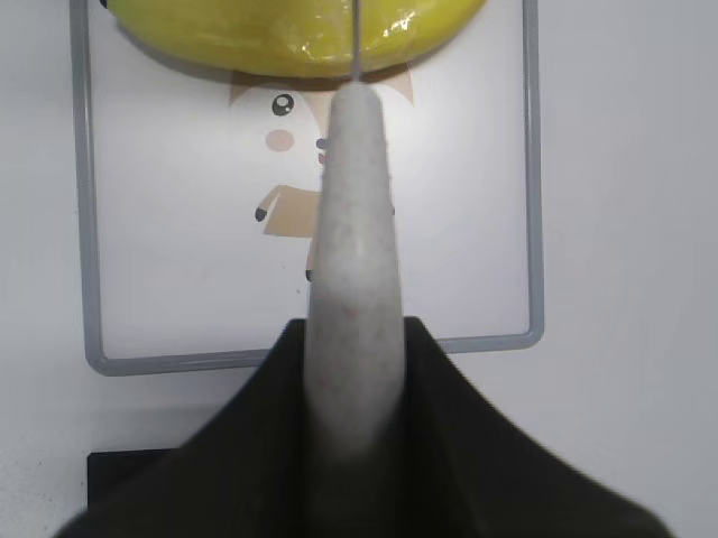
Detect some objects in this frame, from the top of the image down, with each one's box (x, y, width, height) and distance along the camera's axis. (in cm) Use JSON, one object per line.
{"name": "yellow banana", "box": [107, 0, 379, 77], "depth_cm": 23.8}
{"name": "white cutting board", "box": [90, 0, 440, 361], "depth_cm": 26.2}

